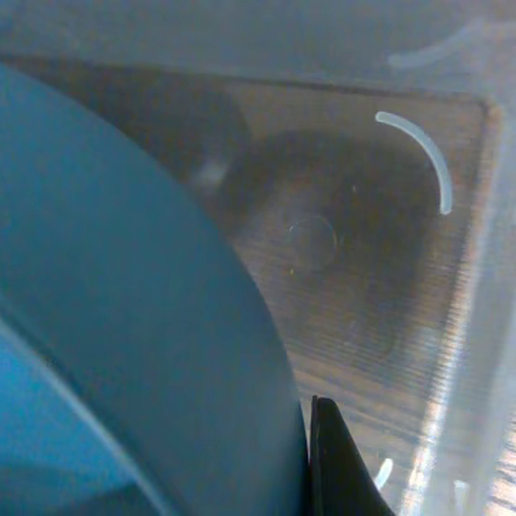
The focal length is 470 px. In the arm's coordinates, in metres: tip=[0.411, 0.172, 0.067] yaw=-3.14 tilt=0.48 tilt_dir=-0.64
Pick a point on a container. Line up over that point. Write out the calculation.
Container: at (409, 287)
Spot straight below the gripper: (364, 326)
Error right in the picture ≈ 0.014 m
Error up in the picture ≈ 0.016 m
Picture right, in the arm's axes = (cos(yaw), sin(yaw)) = (cos(-3.14), sin(-3.14)) = (-1.000, -0.002)
Picture up, in the arm's axes = (-sin(yaw), cos(yaw)) = (0.002, -1.000)
Move = error right × picture right + error up × picture up = 0.014 × (-1.000, -0.002) + 0.016 × (0.002, -1.000) = (-0.014, -0.016) m
Goal = tip + move = (0.411, 0.172) + (-0.014, -0.016) = (0.397, 0.156) m
Length of the move = √((-0.014)² + (-0.016)²) = 0.021 m
Lined up already (within 0.02 m)? 0.021 ≥ 0.02, so no
